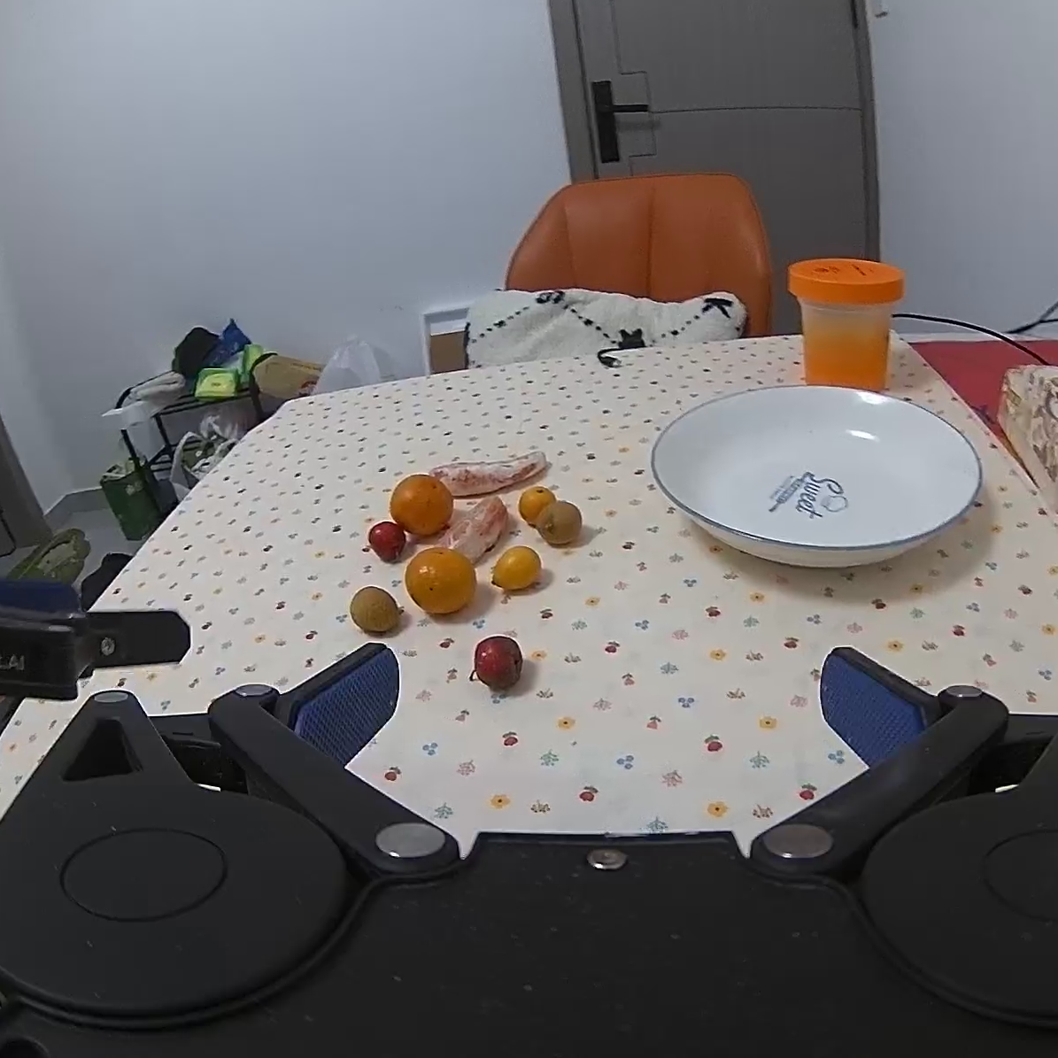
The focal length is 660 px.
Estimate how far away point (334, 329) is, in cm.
189.4
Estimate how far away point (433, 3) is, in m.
1.417
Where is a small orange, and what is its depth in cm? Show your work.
Position in the image: (421, 504)
Endpoints: (389, 505), (452, 505)
Size in pixels = 452 - 389 = 63 px
Real size ~ 4.2 cm
Depth = focal length * real size / size in pixels = 660 * 4.2 / 63 = 44.0 cm
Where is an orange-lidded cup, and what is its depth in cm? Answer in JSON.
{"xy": [845, 297], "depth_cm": 49.4}
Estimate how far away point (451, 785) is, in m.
0.258
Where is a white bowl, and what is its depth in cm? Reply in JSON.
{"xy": [800, 476], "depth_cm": 43.0}
